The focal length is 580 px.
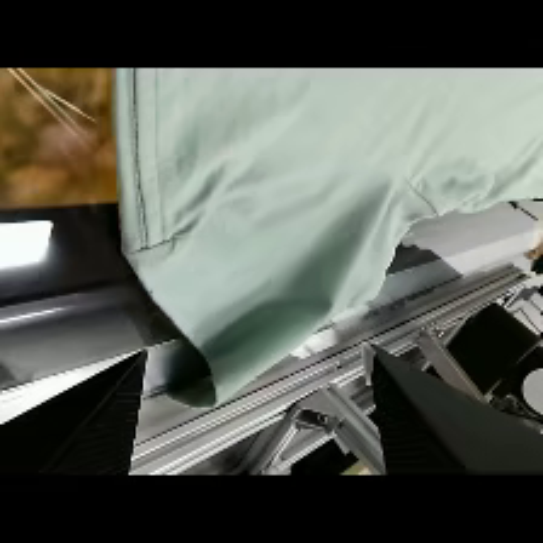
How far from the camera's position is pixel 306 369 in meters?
0.45

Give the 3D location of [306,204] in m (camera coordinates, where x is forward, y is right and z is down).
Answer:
(0.279, 0.026, -0.036)

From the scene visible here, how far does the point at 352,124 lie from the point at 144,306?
123 millimetres

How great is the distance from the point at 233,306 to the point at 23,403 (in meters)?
0.11

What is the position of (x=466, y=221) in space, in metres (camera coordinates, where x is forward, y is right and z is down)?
(0.486, 0.178, -0.049)

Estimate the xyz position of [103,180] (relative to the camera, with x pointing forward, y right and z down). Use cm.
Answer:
(18.9, -4.9, -3.3)

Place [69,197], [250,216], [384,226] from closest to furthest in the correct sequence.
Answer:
[69,197]
[250,216]
[384,226]

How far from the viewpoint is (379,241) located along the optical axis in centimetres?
35.7

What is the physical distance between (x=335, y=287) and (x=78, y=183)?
18.1 cm

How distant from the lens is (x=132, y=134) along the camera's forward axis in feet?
0.60

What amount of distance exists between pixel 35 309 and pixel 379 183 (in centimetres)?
19.2

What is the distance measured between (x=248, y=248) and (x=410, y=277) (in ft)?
0.83

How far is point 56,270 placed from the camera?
0.667 feet

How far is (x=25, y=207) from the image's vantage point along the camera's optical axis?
0.578 feet

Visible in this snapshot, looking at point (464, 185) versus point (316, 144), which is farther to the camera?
point (464, 185)

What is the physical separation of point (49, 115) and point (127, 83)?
0.97 inches

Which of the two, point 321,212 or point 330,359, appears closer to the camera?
point 321,212

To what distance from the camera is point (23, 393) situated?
23.7cm

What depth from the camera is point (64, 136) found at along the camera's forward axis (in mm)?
169

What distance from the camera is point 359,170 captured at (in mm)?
293

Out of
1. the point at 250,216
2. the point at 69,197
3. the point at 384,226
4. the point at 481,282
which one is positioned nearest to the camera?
the point at 69,197

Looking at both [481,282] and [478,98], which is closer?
[478,98]

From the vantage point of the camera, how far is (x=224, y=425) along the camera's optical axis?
389 mm
